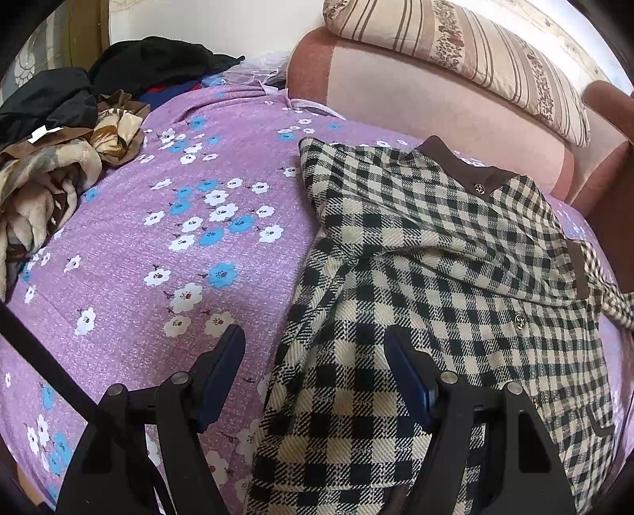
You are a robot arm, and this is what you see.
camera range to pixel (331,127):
36.9 cm
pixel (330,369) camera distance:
12.8 cm
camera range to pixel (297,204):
23.0 cm
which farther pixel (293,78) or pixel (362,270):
pixel (293,78)
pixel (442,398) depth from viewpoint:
6.5 cm
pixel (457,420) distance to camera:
5.1 cm
